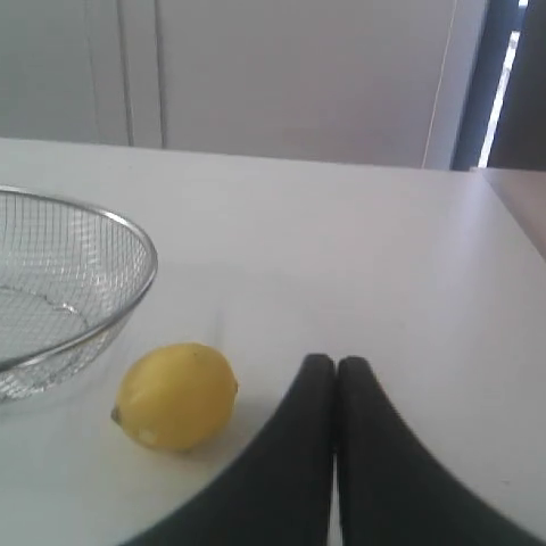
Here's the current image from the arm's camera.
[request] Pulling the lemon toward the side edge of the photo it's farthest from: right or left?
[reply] right
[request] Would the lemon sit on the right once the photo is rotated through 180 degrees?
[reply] yes
